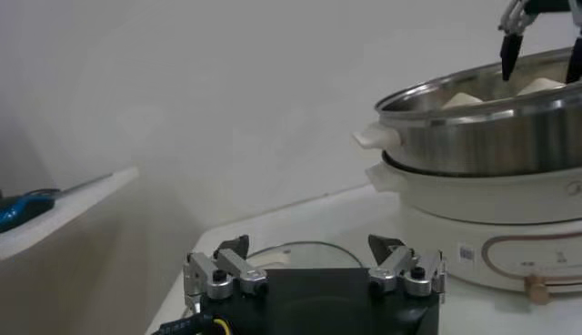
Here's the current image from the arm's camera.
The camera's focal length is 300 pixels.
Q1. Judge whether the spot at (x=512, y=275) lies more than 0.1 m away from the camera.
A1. Yes.

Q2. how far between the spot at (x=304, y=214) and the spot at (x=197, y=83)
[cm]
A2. 37.6 cm.

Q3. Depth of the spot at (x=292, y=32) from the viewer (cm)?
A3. 63.5 cm.

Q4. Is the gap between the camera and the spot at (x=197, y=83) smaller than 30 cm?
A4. No.

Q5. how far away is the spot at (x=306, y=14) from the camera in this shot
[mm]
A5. 625 mm.

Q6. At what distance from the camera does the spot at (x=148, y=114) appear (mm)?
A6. 679 mm.

